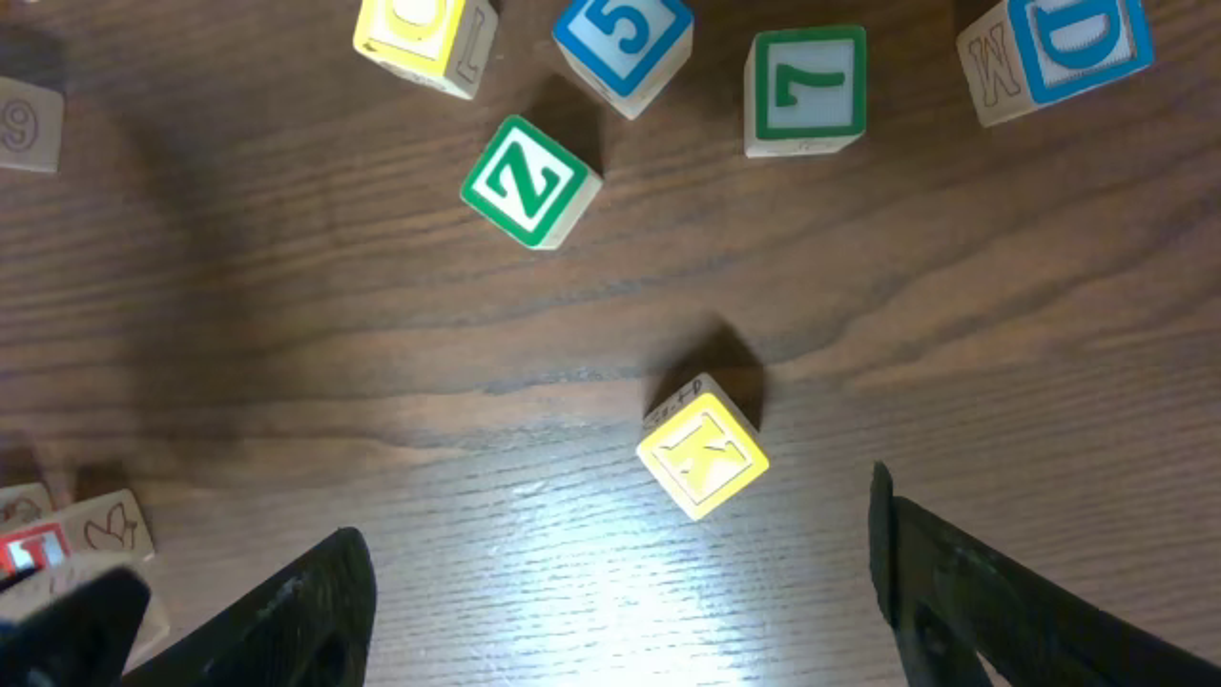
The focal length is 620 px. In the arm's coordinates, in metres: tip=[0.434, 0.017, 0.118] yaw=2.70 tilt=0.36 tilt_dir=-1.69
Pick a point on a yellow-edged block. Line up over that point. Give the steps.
Yellow-edged block: pixel (701, 455)
Where the gripper would land: (643, 420)
Gap right in the picture ~ 0.018 m
Gap up in the picture ~ -0.008 m
Picture right, in the arm's axes = (cos(yaw), sin(yaw)) = (cos(2.70), sin(2.70)) = (-0.904, 0.427)
Picture up, in the arm's axes = (-sin(yaw), cos(yaw)) = (-0.427, -0.904)
Move = gap right * picture right + gap up * picture up = 0.018 * (-0.904, 0.427) + (-0.008) * (-0.427, -0.904) = (-0.013, 0.015) m
Target = tip + move = (0.434, 0.017) + (-0.013, 0.015) = (0.421, 0.032) m
Length of the move = sqrt((-0.013)**2 + 0.015**2) = 0.01985 m
Lined up before moving (within 0.02 m)? 0.01985 < 0.02, so yes
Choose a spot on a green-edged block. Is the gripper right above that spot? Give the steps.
Green-edged block: pixel (531, 187)
Where the gripper would land: (643, 420)
Gap right in the picture ~ -0.033 m
Gap up in the picture ~ 0.072 m
Picture right, in the arm's axes = (cos(yaw), sin(yaw)) = (cos(2.70), sin(2.70)) = (-0.904, 0.427)
Picture up, in the arm's axes = (-sin(yaw), cos(yaw)) = (-0.427, -0.904)
Move = gap right * picture right + gap up * picture up = -0.033 * (-0.904, 0.427) + 0.072 * (-0.427, -0.904) = (-0.001, -0.079) m
Target = tip + move = (0.434, 0.017) + (-0.001, -0.079) = (0.433, -0.062) m
Length of the move = sqrt((-0.001)**2 + (-0.079)**2) = 0.079 m
Lined up (within 0.02 m)? 0.079 >= 0.02, so no
